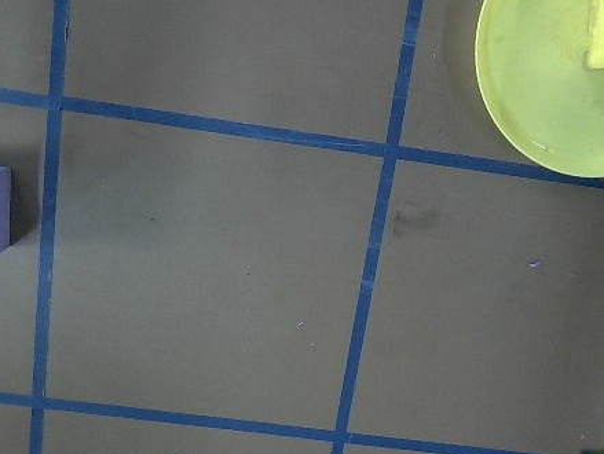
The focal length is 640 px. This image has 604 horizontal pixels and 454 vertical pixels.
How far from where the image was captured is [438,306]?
49.5 centimetres

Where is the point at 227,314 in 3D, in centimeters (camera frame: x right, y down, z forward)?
(-5.8, 6.8, 49.8)

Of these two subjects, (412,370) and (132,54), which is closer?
(132,54)

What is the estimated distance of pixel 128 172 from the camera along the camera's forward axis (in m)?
0.473

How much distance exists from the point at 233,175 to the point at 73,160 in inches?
4.55

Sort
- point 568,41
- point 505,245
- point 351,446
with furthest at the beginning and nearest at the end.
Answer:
point 351,446 → point 505,245 → point 568,41

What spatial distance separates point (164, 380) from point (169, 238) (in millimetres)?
117

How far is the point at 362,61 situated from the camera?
452mm

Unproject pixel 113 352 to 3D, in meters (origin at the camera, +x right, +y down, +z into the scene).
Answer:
(-0.148, 0.099, 0.507)

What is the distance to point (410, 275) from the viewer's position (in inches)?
19.28

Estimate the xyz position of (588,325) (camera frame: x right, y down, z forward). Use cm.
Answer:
(22.9, 7.9, 49.8)

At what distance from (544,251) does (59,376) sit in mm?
392

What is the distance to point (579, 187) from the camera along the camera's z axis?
1.549 ft

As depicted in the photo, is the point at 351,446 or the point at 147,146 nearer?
the point at 147,146

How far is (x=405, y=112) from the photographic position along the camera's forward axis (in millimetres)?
461

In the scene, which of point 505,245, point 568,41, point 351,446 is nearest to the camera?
point 568,41

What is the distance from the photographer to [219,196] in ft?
1.563

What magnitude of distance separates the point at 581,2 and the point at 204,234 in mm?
319

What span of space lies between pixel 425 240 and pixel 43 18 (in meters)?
0.315

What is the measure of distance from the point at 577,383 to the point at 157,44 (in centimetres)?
41.9

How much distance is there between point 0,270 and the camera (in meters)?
0.492

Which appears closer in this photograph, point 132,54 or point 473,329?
point 132,54

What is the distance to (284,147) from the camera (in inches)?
18.40
